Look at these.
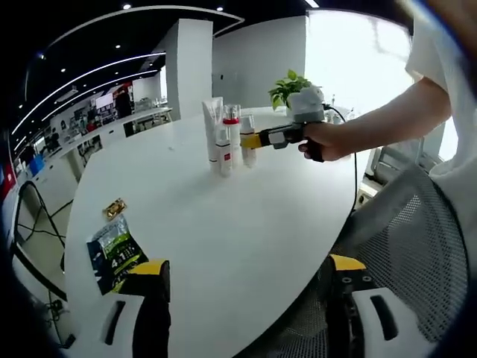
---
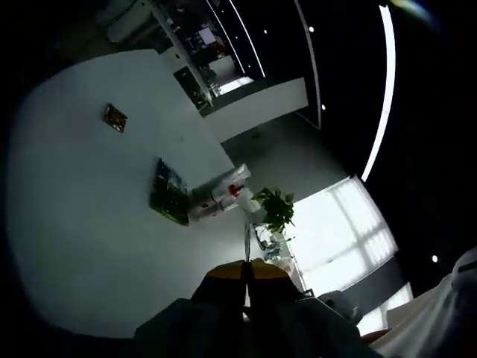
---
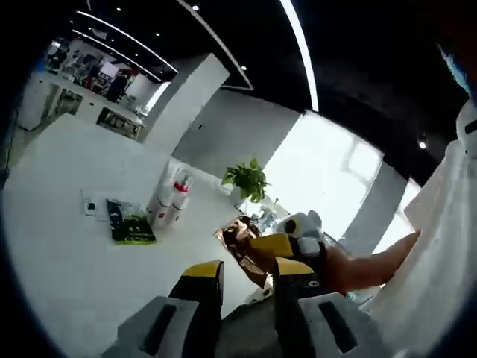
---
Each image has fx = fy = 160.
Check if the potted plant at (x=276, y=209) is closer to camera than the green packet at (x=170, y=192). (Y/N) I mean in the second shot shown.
N
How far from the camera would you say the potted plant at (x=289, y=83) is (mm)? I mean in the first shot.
923 millimeters
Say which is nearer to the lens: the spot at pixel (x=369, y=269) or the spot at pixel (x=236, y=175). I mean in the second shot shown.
The spot at pixel (x=236, y=175)
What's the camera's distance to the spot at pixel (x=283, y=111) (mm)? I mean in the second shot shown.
2832 millimeters
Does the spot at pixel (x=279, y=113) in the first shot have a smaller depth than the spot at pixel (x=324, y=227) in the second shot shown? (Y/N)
Y
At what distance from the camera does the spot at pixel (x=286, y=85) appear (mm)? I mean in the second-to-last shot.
2402 millimeters
